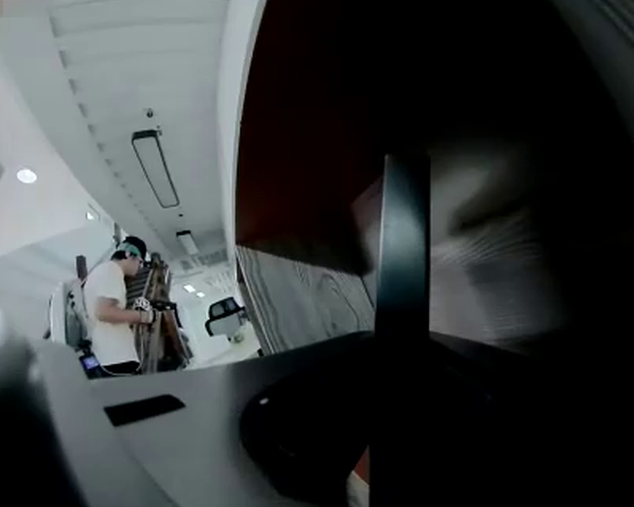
[INFO] farther of pixel <216, 185> and pixel <285, 272>: pixel <216, 185>
[INFO] 3D dist pixel <450, 191> to pixel <216, 185> (mm): 3481
[INFO] 3D distance between pixel <286, 247> and pixel <507, 250> (mm): 236
[INFO] farther from camera (pixel <453, 169> vs pixel <286, 247>): pixel <286, 247>
[INFO] distance camera to pixel <450, 191> (mm): 152
[INFO] pixel <507, 250> camera depth (mm): 123
